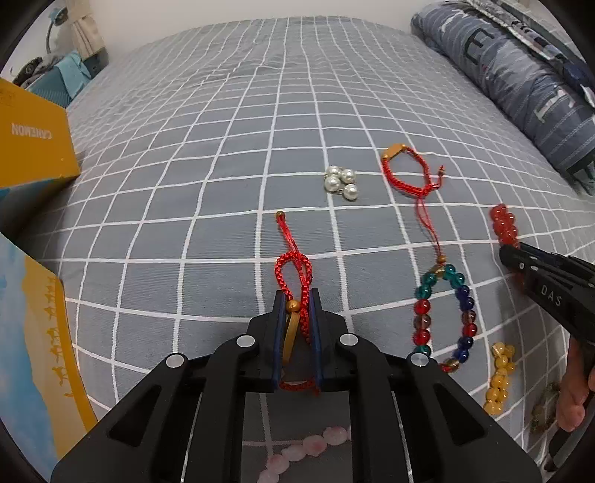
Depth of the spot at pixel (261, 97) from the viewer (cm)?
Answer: 26.7
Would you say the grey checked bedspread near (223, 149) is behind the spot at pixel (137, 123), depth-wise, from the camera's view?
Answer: no
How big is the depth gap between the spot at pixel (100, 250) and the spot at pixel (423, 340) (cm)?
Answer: 3.0
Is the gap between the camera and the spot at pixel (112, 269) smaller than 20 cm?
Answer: yes
